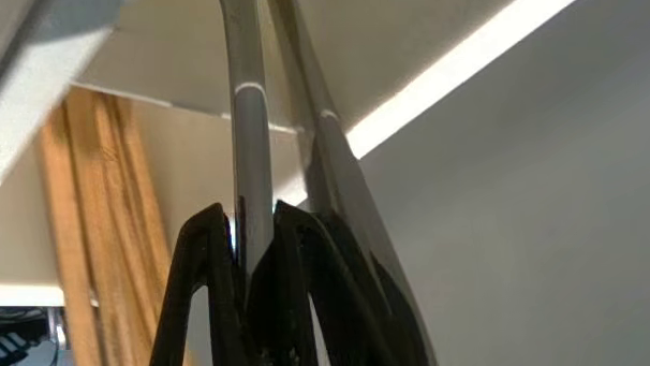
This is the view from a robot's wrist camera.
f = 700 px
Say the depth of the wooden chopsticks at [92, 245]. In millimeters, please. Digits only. 165
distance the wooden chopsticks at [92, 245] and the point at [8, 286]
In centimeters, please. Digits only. 2.3
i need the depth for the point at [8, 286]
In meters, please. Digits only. 0.155
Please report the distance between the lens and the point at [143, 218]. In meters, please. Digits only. 0.174
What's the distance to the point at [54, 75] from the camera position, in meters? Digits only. 0.099
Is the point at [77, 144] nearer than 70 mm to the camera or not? no
